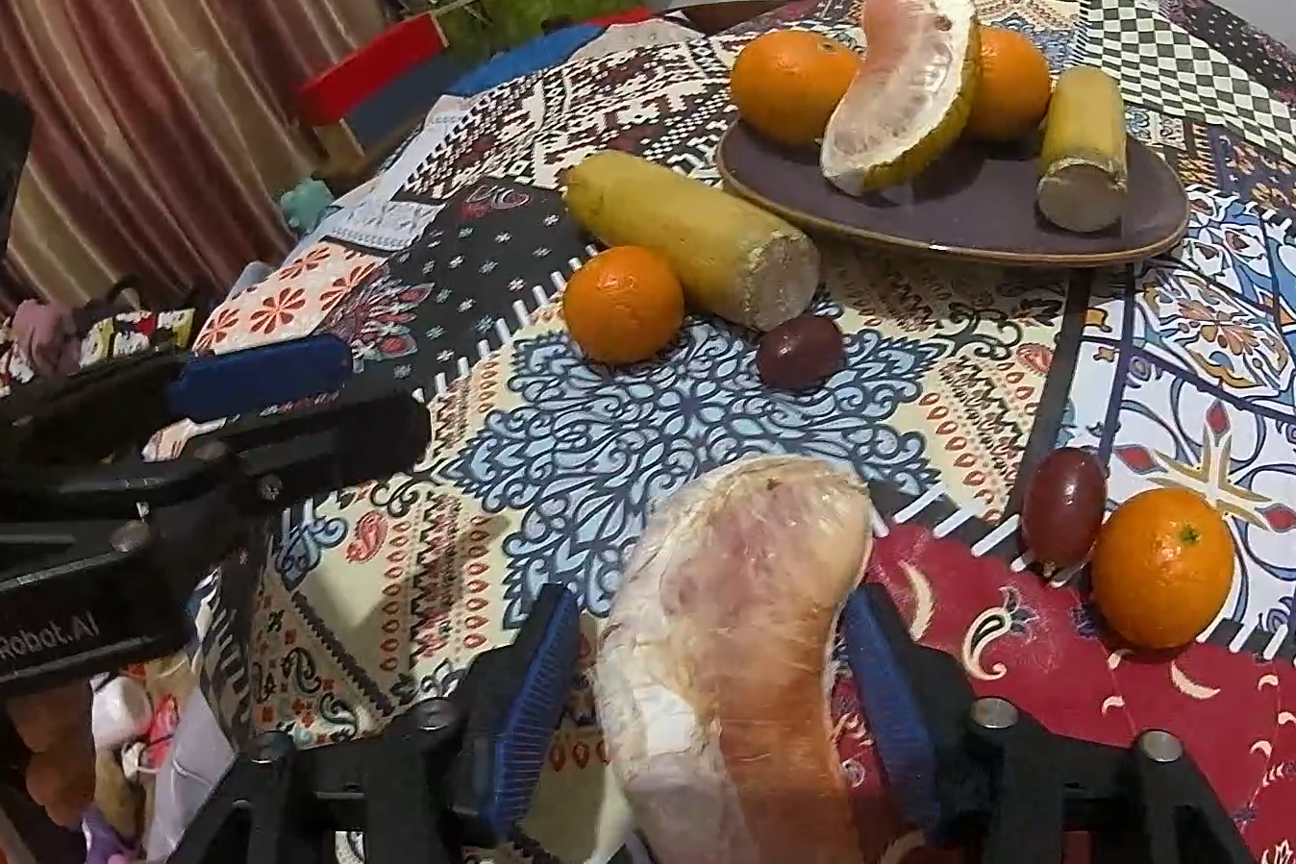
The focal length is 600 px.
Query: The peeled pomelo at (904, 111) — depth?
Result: Maybe 17.9 centimetres.
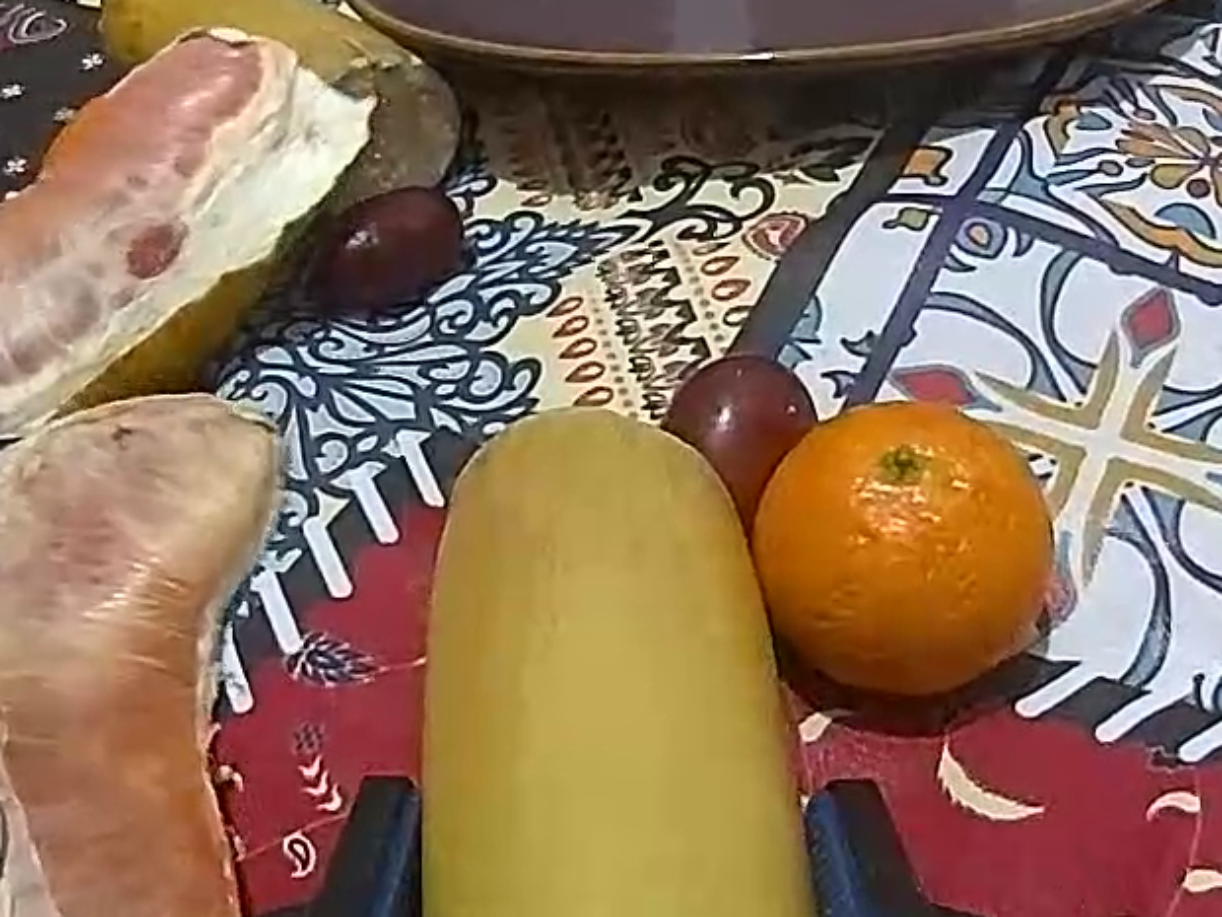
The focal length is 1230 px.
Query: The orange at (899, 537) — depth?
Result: Maybe 12.2 centimetres.
